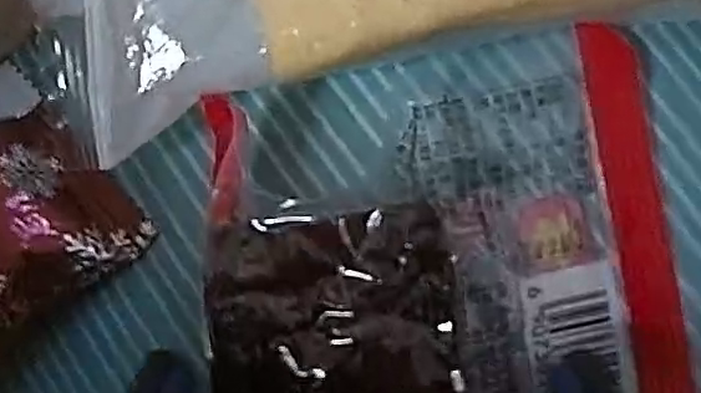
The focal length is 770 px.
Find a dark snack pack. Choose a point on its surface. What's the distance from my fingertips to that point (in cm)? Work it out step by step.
Where the fingertips would meet: pixel (379, 375), depth ≈ 12.9 cm
Dark snack pack: pixel (370, 320), depth ≈ 12.8 cm
Ahead = object depth - fingertip depth = 12.8 - 12.9 = -0.1 cm
Right of the fingertips ≈ -0.1 cm
Down from the fingertips ≈ -1.0 cm
Straight-line distance = sqrt(ahead^2 + right^2 + down^2) = sqrt((-0.1)^2 + (-0.1)^2 + (-1.0)^2) = 1.0 cm
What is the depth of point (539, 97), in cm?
13.6
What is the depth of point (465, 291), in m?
0.131
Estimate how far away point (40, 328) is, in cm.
14.1
